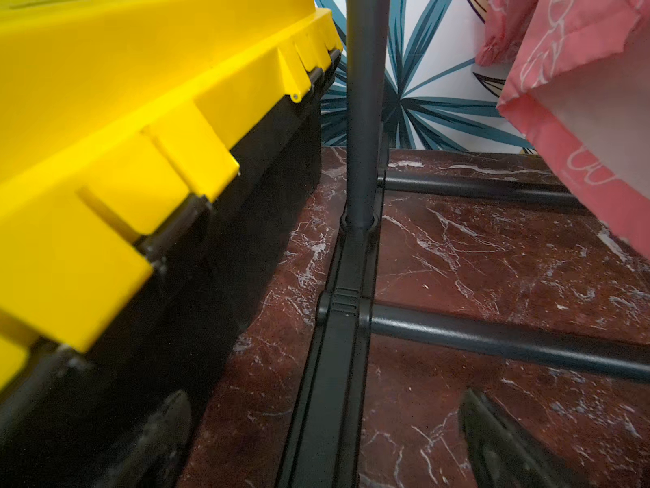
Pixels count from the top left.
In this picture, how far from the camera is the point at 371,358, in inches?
7.5 inches
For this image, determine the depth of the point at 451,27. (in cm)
32.8 centimeters
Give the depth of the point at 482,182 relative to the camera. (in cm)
29.8 centimeters
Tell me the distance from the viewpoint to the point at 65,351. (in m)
0.061 meters
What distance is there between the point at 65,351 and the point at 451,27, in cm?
43.3 centimeters
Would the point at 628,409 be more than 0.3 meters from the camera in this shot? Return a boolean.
False
